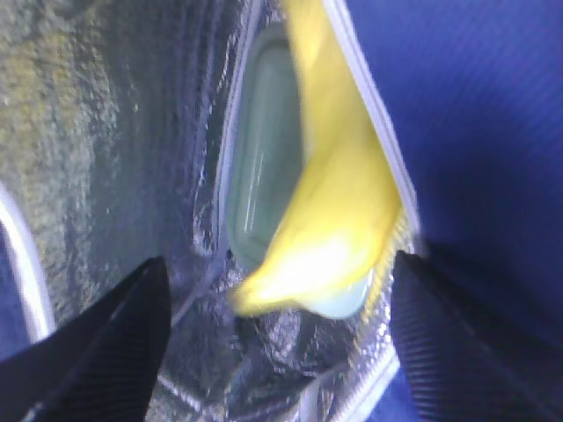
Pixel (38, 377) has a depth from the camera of 67 millimetres.
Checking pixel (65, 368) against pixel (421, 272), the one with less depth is pixel (65, 368).
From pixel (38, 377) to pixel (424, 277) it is 78 millimetres.
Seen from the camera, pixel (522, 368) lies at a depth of 68 millimetres.
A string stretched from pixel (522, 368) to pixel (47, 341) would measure 81 millimetres.
